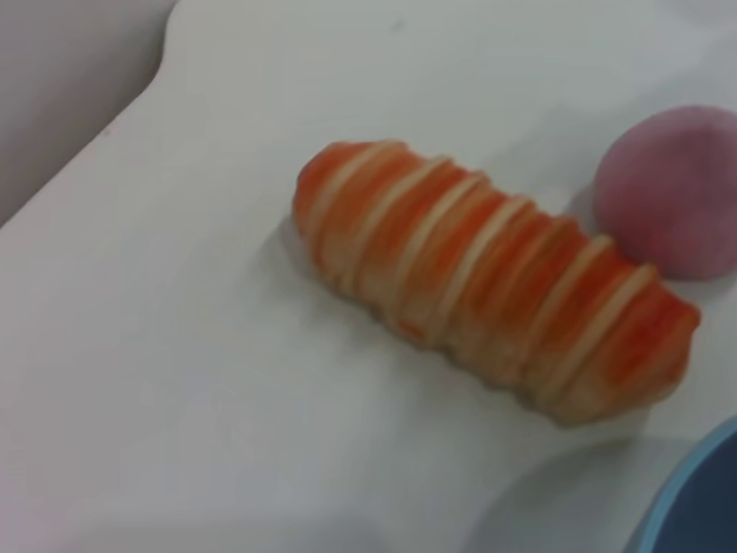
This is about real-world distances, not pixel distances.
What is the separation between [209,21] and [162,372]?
0.189 meters

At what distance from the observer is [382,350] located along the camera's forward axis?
0.299 meters

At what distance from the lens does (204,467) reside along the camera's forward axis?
27.4 cm

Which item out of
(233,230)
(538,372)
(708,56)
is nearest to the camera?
(538,372)

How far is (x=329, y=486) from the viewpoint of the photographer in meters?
0.269

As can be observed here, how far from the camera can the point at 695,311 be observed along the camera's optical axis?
269 millimetres

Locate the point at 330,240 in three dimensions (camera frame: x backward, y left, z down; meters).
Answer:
(-0.292, 0.013, -0.012)

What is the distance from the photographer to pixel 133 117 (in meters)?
0.369

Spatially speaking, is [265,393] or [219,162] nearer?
[265,393]

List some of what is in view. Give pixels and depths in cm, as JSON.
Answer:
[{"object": "loaf", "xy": [495, 300], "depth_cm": 26.8}]

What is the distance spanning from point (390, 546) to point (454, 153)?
6.58 inches

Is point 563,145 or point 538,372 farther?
point 563,145

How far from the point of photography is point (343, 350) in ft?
0.981

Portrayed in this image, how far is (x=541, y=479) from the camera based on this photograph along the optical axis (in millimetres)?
270

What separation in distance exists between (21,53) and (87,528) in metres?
0.190

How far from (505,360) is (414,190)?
0.065m

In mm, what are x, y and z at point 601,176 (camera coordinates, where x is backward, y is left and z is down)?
(-318, -87, -37)

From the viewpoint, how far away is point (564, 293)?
264 millimetres
